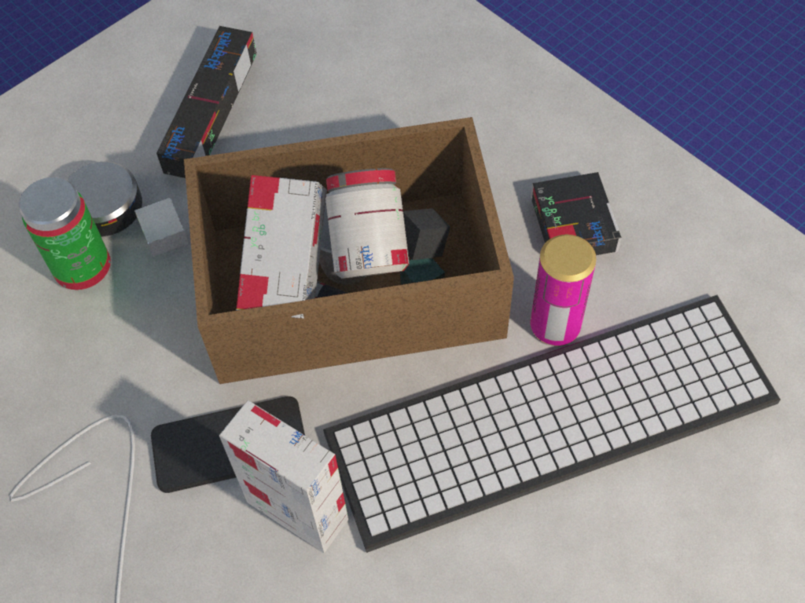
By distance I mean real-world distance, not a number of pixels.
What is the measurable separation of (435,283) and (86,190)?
431 mm

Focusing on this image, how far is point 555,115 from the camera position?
51.01 inches

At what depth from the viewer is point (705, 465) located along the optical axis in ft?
3.500

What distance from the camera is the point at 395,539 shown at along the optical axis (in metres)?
1.025

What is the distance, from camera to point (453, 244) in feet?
3.946

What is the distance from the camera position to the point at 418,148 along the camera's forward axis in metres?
1.156

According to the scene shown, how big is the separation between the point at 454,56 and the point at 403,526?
60.6cm

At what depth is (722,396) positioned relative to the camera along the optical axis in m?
1.085

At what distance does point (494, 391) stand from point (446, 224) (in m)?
0.181

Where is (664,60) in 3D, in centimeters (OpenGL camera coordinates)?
(60.3, 55.6, -253.1)

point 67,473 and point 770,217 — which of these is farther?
point 770,217

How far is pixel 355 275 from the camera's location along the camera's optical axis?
1.048 m

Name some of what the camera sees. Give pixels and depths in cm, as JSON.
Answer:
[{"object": "box", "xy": [207, 100], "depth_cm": 127.1}, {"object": "jar", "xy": [64, 232], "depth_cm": 109.7}]

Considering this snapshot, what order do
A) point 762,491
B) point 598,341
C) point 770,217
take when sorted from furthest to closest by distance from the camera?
point 770,217 → point 598,341 → point 762,491

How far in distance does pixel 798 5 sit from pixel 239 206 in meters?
1.898

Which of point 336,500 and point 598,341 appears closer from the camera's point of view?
point 336,500

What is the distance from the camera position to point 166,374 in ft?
3.720

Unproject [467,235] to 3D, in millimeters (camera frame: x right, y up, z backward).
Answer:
(71, 73, -1209)
